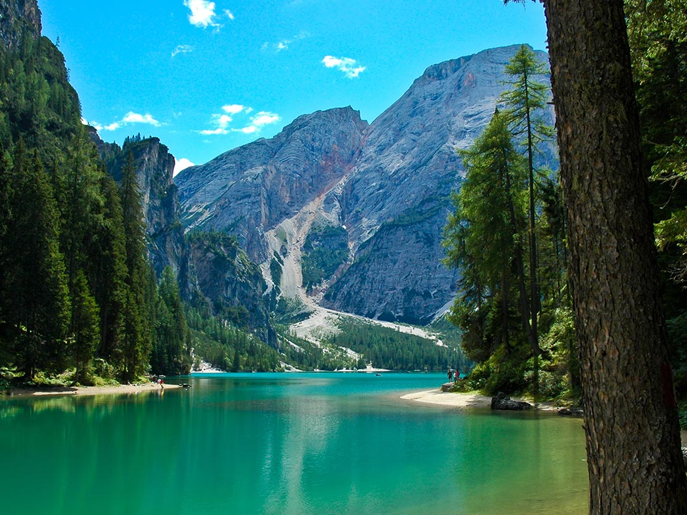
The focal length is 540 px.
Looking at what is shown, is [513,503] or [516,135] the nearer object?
[513,503]

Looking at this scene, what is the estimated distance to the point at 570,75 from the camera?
373cm

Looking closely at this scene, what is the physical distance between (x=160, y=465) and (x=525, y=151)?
23.7 meters

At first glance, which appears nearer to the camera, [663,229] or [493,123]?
[663,229]

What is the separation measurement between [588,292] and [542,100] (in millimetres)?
25571

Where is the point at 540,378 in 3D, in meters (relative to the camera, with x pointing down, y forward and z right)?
(5.68, 25.47, 9.20)

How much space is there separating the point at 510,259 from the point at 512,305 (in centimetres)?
532

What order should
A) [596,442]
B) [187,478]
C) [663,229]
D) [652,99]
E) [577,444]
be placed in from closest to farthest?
[596,442] < [663,229] < [187,478] < [577,444] < [652,99]

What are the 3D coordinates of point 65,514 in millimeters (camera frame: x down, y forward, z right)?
(4309, 8844, -4668)

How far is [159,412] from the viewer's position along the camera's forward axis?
84.6 ft

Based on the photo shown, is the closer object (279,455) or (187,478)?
(187,478)

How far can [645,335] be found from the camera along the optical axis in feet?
11.1

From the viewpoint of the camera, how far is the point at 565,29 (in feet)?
12.4

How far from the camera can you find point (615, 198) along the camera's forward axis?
11.6ft

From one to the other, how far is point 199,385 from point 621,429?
61.6 metres

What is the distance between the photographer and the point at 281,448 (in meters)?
15.4

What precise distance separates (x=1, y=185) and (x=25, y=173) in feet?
5.93

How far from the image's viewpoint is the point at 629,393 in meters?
3.33

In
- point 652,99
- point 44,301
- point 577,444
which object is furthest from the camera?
point 44,301

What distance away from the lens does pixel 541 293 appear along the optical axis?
40283mm

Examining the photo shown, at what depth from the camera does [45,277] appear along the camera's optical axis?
1412 inches

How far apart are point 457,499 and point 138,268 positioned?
51366 millimetres

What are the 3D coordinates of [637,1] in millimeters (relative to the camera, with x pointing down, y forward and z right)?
(-3223, 6883, 3698)
